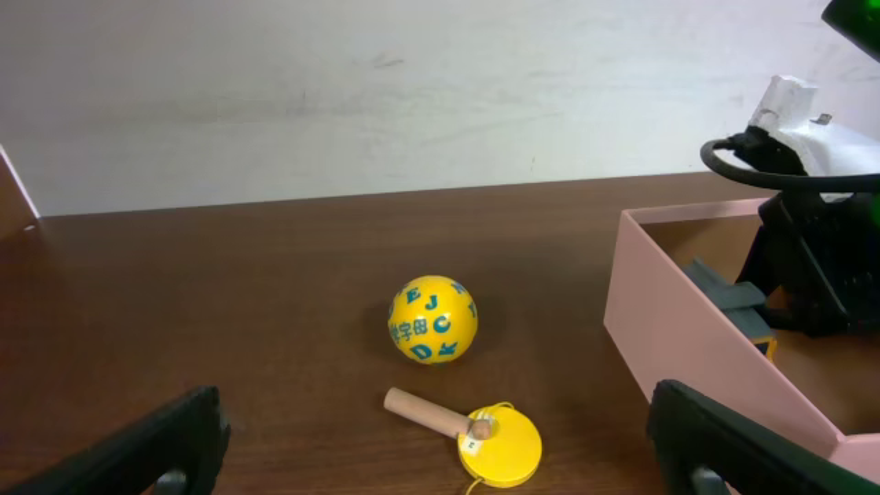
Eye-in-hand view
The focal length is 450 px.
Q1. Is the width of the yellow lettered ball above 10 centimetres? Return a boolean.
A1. false

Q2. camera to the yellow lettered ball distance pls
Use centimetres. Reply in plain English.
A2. About 32.0 centimetres.

